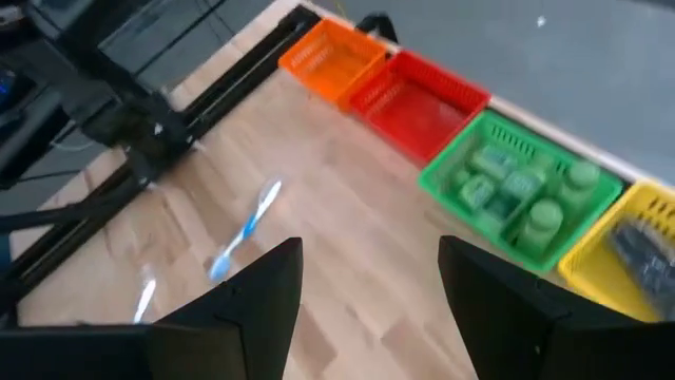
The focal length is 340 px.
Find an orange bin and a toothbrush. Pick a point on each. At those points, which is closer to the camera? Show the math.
Orange bin: pixel (335, 57), depth ~ 58.0 cm
Toothbrush: pixel (270, 190), depth ~ 50.9 cm
Comparison: 50.9 < 58.0
Closer: toothbrush
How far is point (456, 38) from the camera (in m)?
1.65
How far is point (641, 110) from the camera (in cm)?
119.8
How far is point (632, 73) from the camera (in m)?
1.27
